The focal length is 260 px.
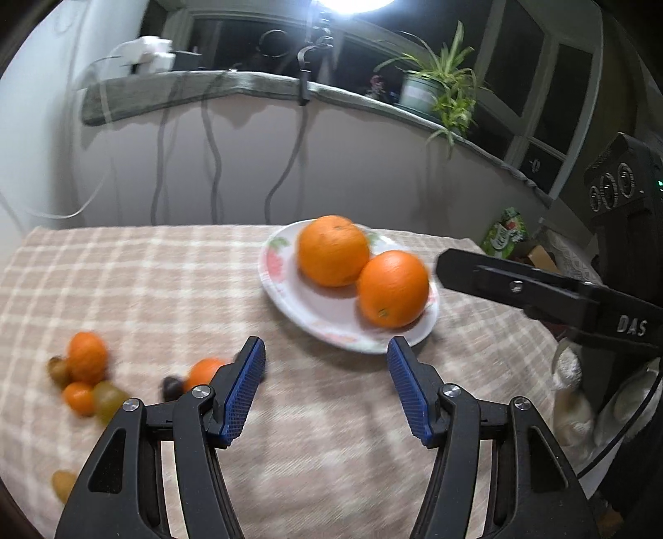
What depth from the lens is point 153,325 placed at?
17.3cm

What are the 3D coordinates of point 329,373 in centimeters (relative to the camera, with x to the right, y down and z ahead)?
(0.2, 7.7, 19.0)

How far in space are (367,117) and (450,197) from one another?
13.44 inches

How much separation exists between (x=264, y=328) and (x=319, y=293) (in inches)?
2.58

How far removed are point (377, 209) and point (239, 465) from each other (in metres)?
0.566

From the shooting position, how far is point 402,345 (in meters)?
0.108

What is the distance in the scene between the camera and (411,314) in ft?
0.650

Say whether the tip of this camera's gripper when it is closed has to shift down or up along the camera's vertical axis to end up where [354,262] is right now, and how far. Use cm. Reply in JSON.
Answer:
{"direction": "up", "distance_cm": 4.7}

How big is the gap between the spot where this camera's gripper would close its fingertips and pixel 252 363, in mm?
44

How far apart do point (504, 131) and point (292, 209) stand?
72.74 inches

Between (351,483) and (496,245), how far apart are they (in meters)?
0.877

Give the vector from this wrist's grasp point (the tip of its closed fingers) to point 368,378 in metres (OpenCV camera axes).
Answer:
(0.034, 0.049, 0.064)

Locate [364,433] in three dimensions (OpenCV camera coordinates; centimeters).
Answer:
(2.7, 11.2, 15.5)

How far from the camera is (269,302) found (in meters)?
0.230

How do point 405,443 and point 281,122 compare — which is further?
point 281,122

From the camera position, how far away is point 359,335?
20.8 cm

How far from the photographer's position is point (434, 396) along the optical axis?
73mm

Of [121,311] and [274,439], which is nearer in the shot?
[274,439]

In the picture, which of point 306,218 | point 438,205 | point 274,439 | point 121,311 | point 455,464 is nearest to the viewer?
point 455,464

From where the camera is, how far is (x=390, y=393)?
0.611 feet

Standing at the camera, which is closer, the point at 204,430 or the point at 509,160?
the point at 204,430

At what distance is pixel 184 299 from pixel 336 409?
0.519 feet

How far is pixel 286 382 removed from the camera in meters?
0.176

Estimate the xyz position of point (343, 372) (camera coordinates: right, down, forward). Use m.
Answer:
(0.013, 0.077, 0.194)

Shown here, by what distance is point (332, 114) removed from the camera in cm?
40.0

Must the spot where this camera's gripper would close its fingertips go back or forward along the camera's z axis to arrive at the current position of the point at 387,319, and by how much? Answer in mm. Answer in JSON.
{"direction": "forward", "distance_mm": 68}

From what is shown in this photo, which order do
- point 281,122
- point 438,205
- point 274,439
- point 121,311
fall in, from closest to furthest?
point 274,439, point 121,311, point 281,122, point 438,205
